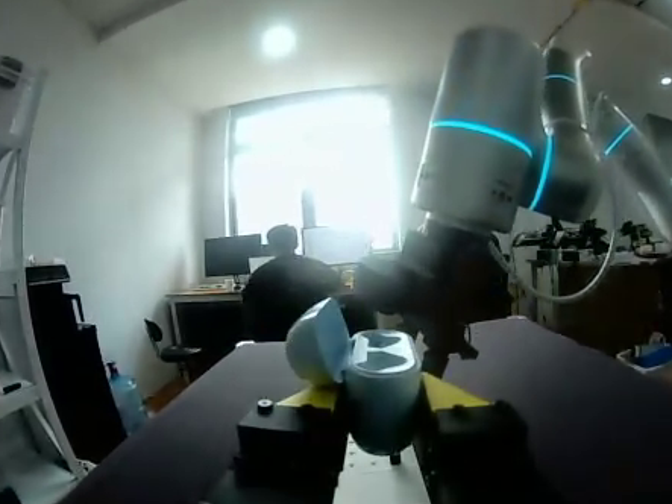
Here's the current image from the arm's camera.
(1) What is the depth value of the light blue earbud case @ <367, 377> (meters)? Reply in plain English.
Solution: The camera is separated from the light blue earbud case @ <367, 377> by 0.096 meters.
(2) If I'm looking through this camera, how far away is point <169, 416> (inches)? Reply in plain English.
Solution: Relative to the camera, point <169, 416> sits at a depth of 14.1 inches.
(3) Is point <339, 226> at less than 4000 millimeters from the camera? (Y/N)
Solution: Y
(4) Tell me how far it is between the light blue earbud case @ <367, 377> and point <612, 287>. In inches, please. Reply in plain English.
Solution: The distance from the light blue earbud case @ <367, 377> to point <612, 287> is 72.1 inches.
